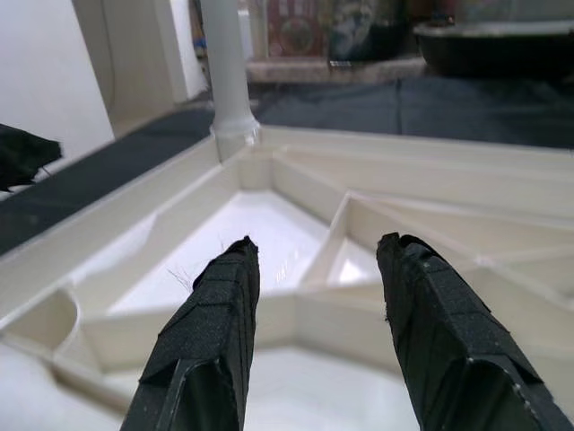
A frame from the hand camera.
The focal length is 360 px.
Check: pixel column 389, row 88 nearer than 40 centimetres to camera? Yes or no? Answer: No
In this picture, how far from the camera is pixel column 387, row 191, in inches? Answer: 11.7 inches
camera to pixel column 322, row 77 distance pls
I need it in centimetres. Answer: 101.0 centimetres
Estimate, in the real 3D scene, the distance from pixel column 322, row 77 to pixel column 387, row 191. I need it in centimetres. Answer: 79.6 centimetres
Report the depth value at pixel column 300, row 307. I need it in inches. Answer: 6.7 inches
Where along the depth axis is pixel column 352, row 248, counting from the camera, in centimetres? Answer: 24.0 centimetres
